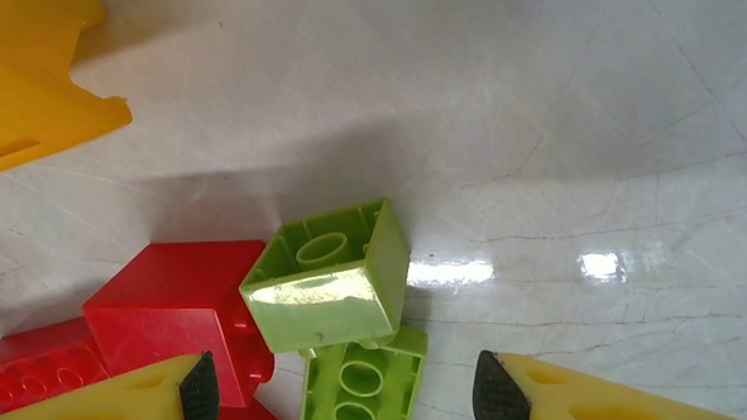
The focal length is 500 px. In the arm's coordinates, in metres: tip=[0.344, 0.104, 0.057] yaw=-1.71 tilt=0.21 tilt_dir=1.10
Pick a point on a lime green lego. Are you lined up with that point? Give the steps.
Lime green lego: pixel (326, 282)
Spot straight below the gripper: (358, 329)
Gap right in the image ≈ -0.007 m
Gap up in the image ≈ 0.011 m
Image right, in the arm's axes = (cos(yaw), sin(yaw)) = (cos(-1.71), sin(-1.71)) = (-0.139, -0.990)
Image up, in the arm's axes = (-sin(yaw), cos(yaw)) = (0.990, -0.139)
Move = gap right × image right + gap up × image up = -0.007 × (-0.139, -0.990) + 0.011 × (0.990, -0.139) = (0.012, 0.005) m
Goal = tip + move = (0.344, 0.104) + (0.012, 0.005) = (0.356, 0.109) m
Length of the move = √(0.012² + 0.005²) = 0.013 m
Lined up (within 0.02 m)? 0.013 < 0.02, so yes
